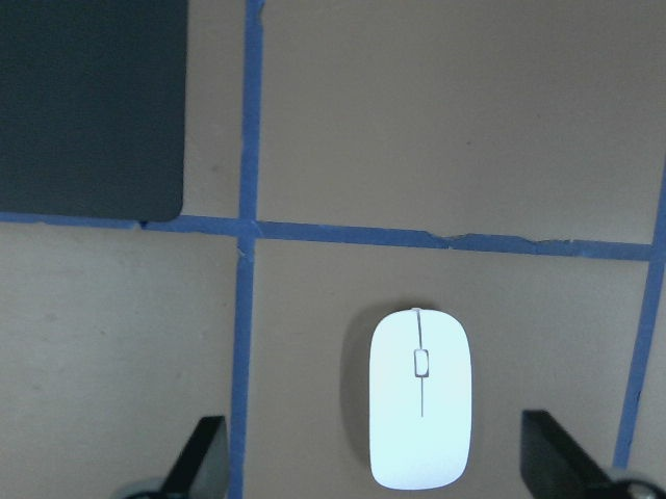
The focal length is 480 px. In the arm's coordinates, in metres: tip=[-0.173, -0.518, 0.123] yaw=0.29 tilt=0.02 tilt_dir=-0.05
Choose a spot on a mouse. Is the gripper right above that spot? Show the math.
Mouse: at (419, 379)
Where the gripper would land: (352, 322)
Offset right in the picture ≈ 0.035 m
Offset up in the picture ≈ -0.027 m
Picture right, in the arm's axes = (cos(yaw), sin(yaw)) = (cos(0.29), sin(0.29)) = (0.958, 0.286)
Picture up, in the arm's axes = (-sin(yaw), cos(yaw)) = (-0.286, 0.958)
Move = offset right · picture right + offset up · picture up = 0.035 · (0.958, 0.286) + (-0.027) · (-0.286, 0.958) = (0.041, -0.016) m
New position = tip + move = (-0.173, -0.518) + (0.041, -0.016) = (-0.132, -0.534) m
Length of the move = √(0.041² + (-0.016)²) = 0.044 m
Lined up (within 0.02 m)? 0.044 ≥ 0.02, so no
